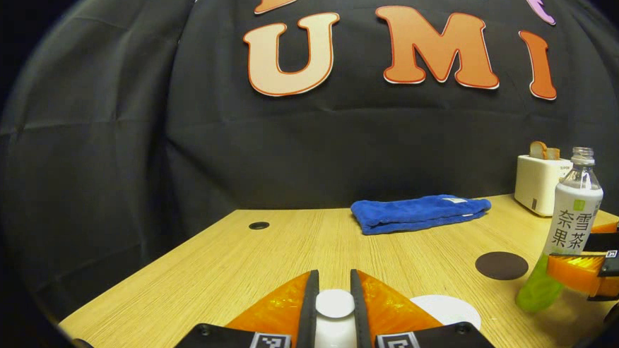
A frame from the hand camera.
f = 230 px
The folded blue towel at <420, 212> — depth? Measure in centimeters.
approximately 49.9 cm
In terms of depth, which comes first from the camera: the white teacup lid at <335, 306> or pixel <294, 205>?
the white teacup lid at <335, 306>
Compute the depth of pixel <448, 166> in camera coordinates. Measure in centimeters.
approximately 57.7 cm
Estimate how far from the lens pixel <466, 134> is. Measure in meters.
approximately 0.536 m
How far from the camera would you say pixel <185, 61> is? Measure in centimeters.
approximately 64.7 cm
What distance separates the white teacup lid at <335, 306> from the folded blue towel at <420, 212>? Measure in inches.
approximately 18.7 in
